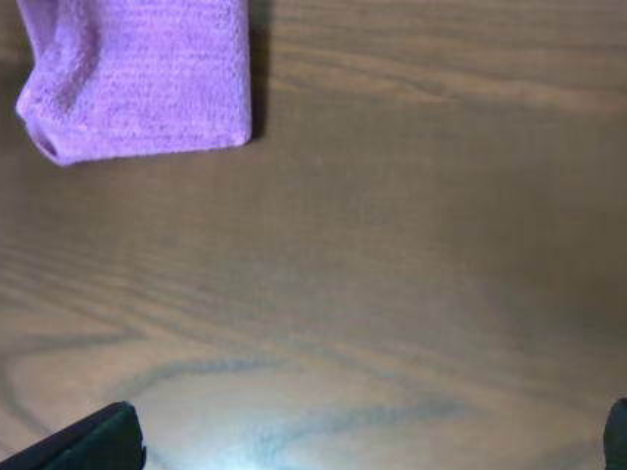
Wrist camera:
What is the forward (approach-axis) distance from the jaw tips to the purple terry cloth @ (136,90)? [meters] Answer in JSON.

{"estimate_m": 0.245}

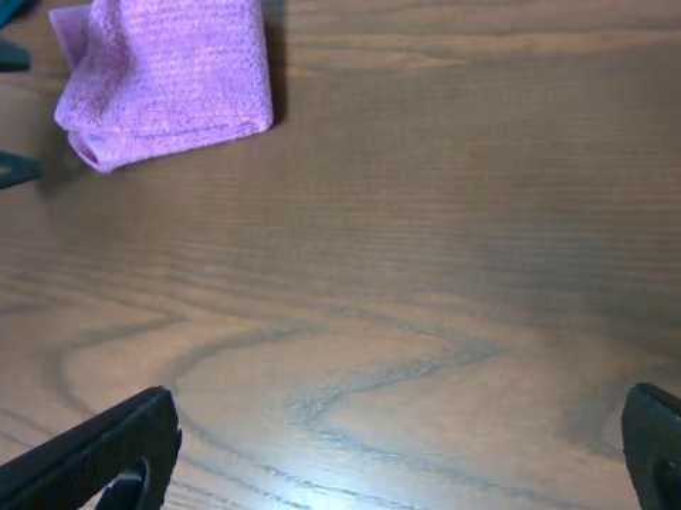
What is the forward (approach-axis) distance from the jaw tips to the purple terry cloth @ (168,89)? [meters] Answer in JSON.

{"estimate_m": 0.251}

